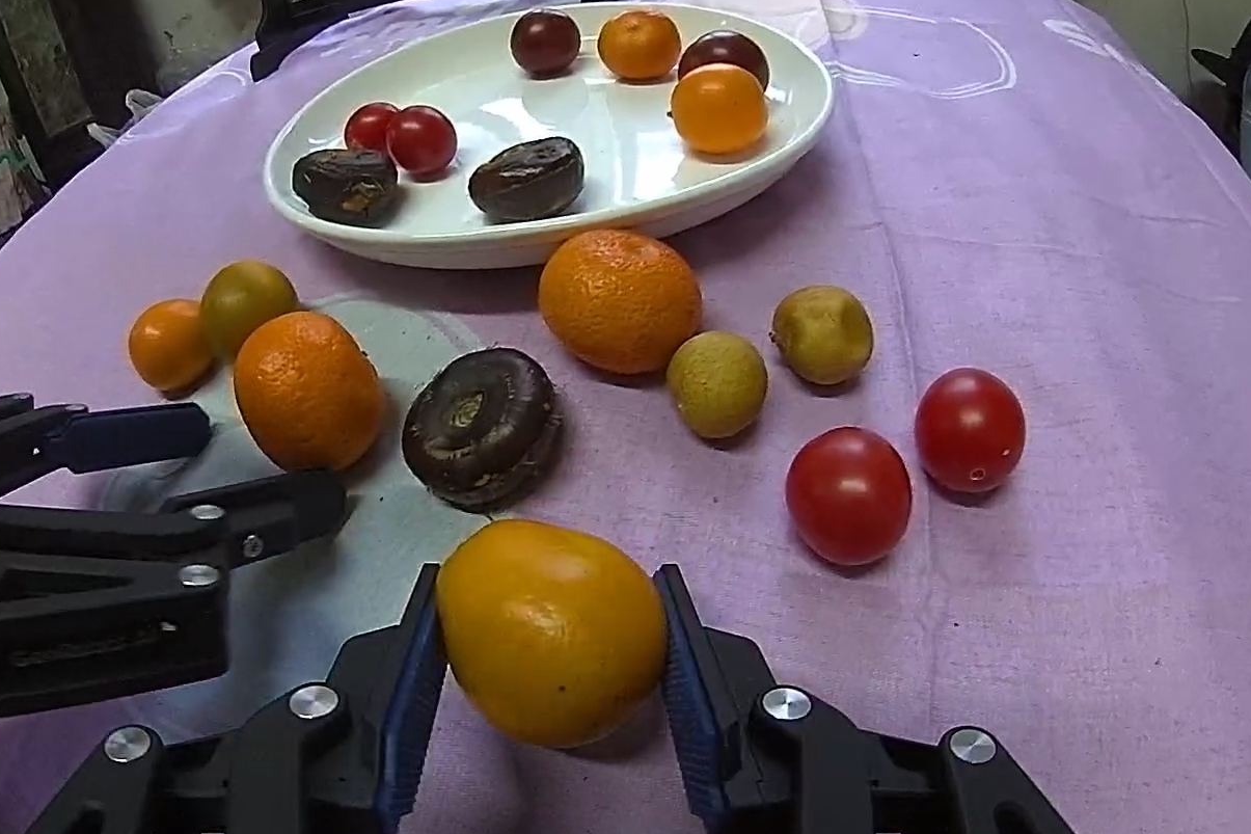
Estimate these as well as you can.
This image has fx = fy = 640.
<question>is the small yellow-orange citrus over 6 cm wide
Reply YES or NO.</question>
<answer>NO</answer>
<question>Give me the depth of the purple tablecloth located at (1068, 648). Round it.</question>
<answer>10 cm</answer>
